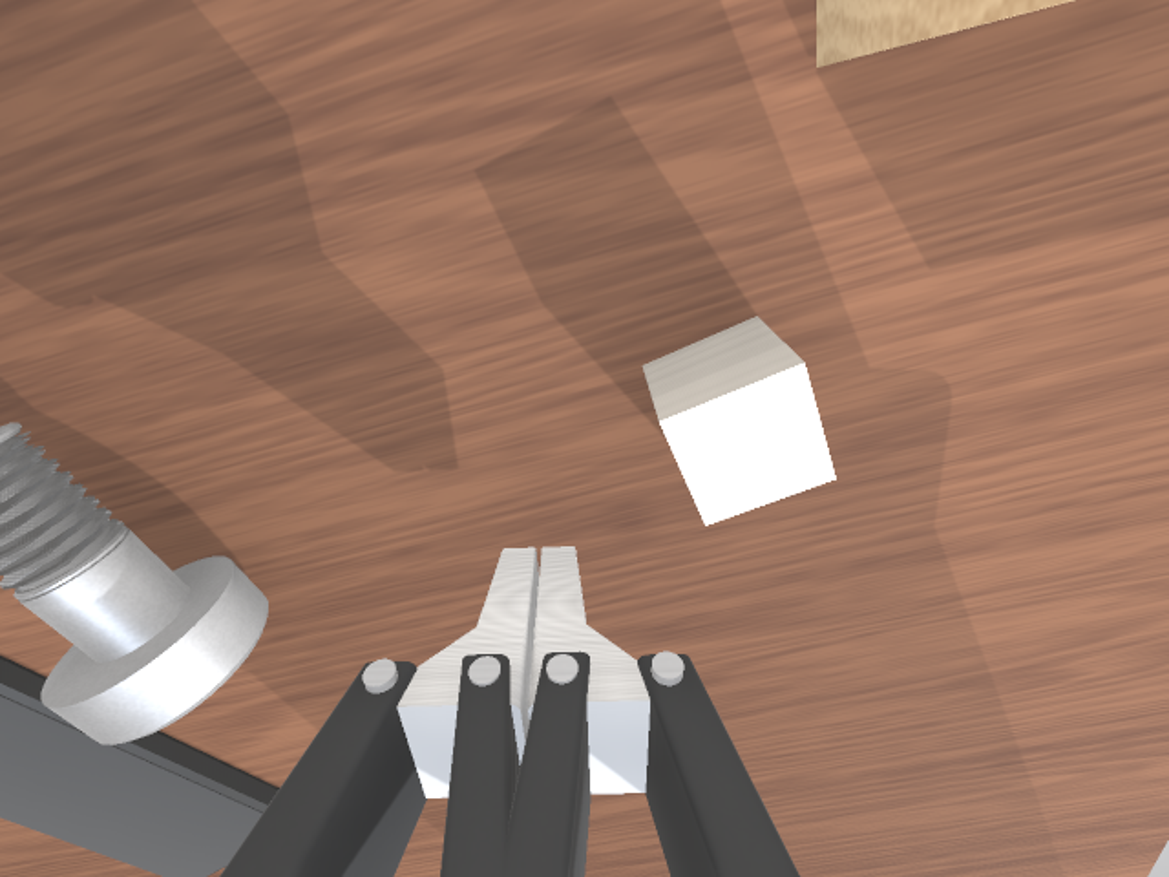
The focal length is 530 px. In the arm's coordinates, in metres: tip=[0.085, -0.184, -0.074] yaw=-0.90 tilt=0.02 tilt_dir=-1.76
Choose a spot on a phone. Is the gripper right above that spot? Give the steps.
Phone: pixel (121, 788)
Going straight down, the gripper lands at: (546, 527)
Offset right in the picture ≈ -0.138 m
Offset up in the picture ≈ -0.090 m
Picture right, in the arm's axes = (cos(yaw), sin(yaw)) = (cos(-0.90), sin(-0.90)) = (0.622, -0.783)
Picture up, in the arm's axes = (-sin(yaw), cos(yaw)) = (0.783, 0.622)
Move = offset right × picture right + offset up × picture up = -0.138 × (0.622, -0.783) + (-0.090) × (0.783, 0.622) = (-0.156, 0.052) m
Target = tip + move = (0.085, -0.184) + (-0.156, 0.052) = (-0.071, -0.132) m
Length of the move = √((-0.156)² + 0.052²) = 0.164 m
Lined up (within 0.02 m)? 0.164 ≥ 0.02, so no
